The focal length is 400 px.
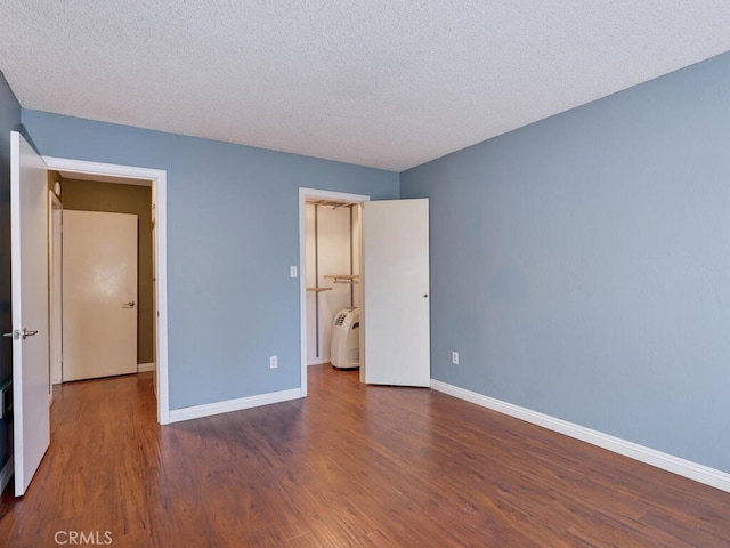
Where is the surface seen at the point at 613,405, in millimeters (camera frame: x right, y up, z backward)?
(1658, -880, -2678)

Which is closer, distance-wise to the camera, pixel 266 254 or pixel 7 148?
pixel 7 148

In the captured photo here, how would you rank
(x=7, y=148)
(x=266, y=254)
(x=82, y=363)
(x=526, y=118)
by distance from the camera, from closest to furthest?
(x=7, y=148) < (x=526, y=118) < (x=266, y=254) < (x=82, y=363)

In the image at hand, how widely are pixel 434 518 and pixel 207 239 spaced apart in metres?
2.73

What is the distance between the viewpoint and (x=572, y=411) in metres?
2.93

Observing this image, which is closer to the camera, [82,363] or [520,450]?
[520,450]

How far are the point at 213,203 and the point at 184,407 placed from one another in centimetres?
174

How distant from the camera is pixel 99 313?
4.79 meters

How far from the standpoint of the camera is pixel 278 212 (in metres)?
3.83

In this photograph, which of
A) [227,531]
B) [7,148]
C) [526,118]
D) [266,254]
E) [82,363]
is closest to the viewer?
[227,531]

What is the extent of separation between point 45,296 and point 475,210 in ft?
11.3

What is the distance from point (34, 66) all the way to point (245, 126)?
4.27 feet

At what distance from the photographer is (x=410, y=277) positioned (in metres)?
4.30

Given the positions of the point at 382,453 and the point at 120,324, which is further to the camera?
the point at 120,324

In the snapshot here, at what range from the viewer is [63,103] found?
2756 mm

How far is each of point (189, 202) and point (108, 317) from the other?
2437mm

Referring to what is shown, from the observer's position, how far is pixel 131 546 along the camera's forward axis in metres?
1.76

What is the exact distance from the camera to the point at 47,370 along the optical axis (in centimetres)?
280

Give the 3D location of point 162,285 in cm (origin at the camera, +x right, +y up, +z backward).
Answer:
(-165, -10, -327)

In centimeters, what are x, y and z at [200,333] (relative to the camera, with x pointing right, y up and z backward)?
(-141, -51, -343)

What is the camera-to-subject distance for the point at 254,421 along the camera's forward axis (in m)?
3.29

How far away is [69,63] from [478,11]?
222 cm

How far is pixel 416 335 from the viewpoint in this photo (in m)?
4.28
